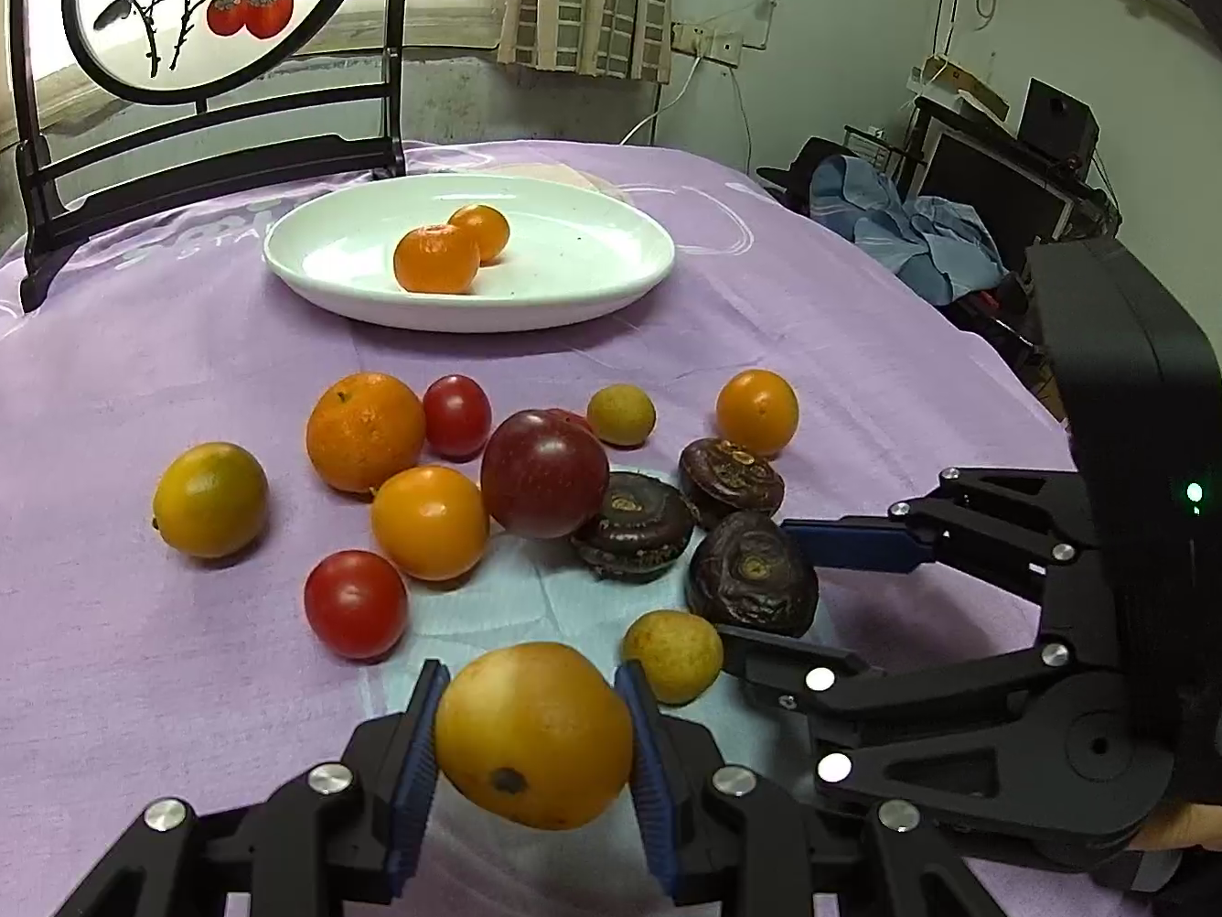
1. Let me know whether the dark red apple at (547, 472) exceeds 0.9 inches in width.
A) Yes
B) No
A
2. What distance is there between the dark red apple at (547, 472) and the white oval plate at (583, 253)?
A) 10 inches
B) 20 inches
A
